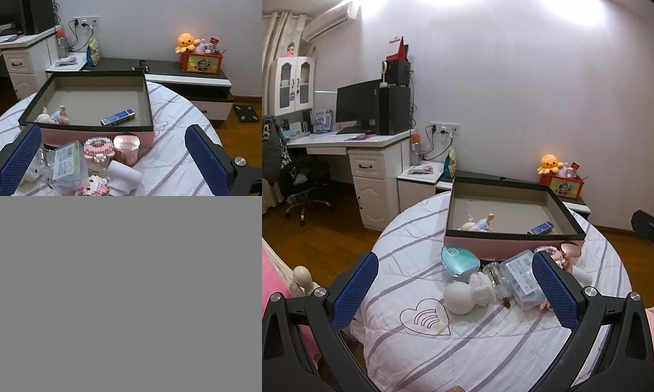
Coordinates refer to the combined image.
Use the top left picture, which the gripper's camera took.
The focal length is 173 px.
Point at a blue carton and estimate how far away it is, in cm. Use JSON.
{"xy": [118, 118], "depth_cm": 37.0}
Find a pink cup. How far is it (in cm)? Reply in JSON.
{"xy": [127, 147], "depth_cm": 26.6}
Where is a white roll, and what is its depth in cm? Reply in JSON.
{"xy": [125, 176], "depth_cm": 22.1}
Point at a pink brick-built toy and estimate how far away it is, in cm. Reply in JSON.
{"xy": [98, 149], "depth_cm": 26.6}
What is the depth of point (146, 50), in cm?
146.5
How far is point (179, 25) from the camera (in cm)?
130.1
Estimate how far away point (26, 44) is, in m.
1.11
